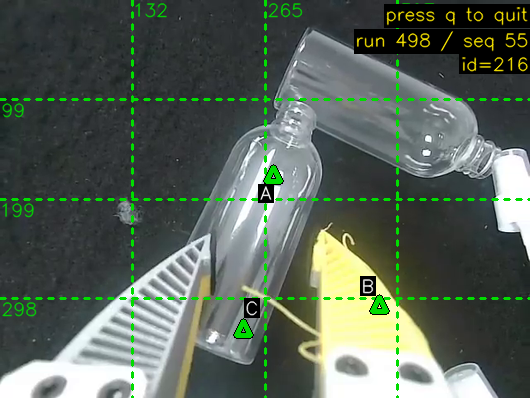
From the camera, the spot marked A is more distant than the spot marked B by 0.054 m.
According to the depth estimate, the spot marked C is 0.141 m from the camera.
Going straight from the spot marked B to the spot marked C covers 0.060 m.
